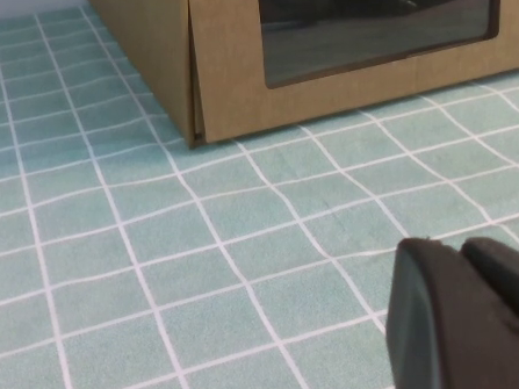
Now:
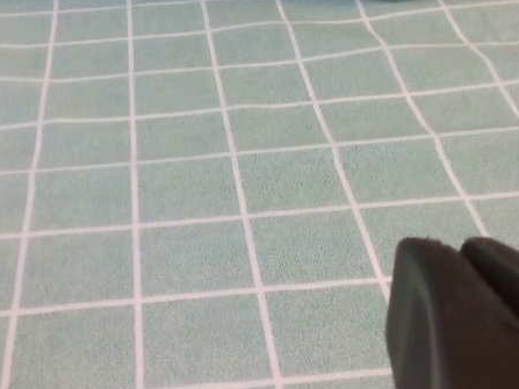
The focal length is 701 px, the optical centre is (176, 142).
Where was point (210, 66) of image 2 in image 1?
[33, 244]
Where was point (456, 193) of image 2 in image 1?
[271, 339]
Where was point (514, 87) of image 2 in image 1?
[312, 222]
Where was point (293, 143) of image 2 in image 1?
[117, 314]
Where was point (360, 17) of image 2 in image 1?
[173, 172]
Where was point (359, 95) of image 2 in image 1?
[177, 252]
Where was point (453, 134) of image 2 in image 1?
[262, 278]
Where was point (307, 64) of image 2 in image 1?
[127, 227]
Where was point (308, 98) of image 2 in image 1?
[130, 262]
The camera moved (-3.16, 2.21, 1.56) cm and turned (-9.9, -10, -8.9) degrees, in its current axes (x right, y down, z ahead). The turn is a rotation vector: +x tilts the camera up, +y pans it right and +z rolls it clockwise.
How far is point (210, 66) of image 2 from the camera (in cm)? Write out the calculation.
Same point in image 1: (33, 244)
Lens distortion: small
Without the rotation = (33, 244) rotated by (9.9, 10, 8.9) degrees = (153, 108)
Shift in x = 153 - 210 = -57 px
Pixels from centre = 153 - 176 = -23 px
Depth = (focal length * move right - pixels from centre * move ahead) / shift = (701 * (-3.16) - (-23) * 1.56) / (-57) = (-2215.16 - (-35.88)) / (-57) = -2179.28 / (-57) = 38.2 cm
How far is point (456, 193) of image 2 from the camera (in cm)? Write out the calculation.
Same point in image 1: (271, 339)
Lens distortion: small
Without the rotation = (271, 339) rotated by (9.9, 10, 8.9) degrees = (371, 240)
Shift in x = 371 - 456 = -85 px
Pixels from centre = 371 - 176 = 195 px
Depth = (focal length * move right - pixels from centre * move ahead) / shift = (701 * (-3.16) - 195 * 1.56) / (-85) = (-2215.16 - 304.2) / (-85) = -2519.36 / (-85) = 29.6 cm
